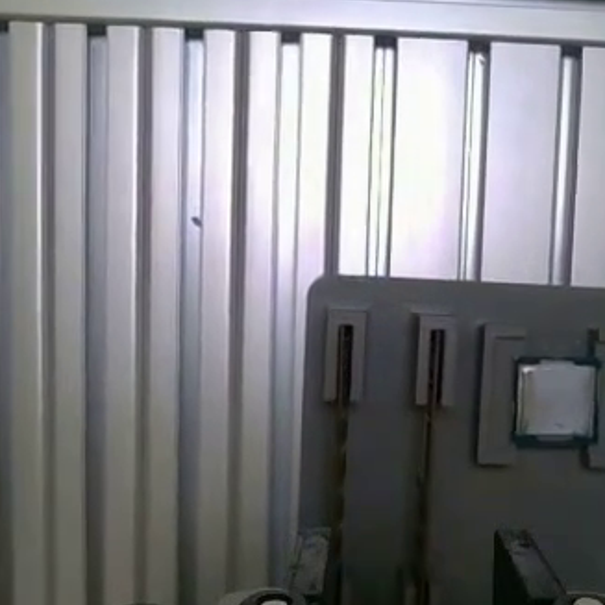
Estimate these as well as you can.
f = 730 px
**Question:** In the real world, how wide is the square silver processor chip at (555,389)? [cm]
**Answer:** Approximately 3.2 cm.

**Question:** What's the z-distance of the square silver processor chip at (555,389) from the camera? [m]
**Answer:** Approximately 0.299 m.

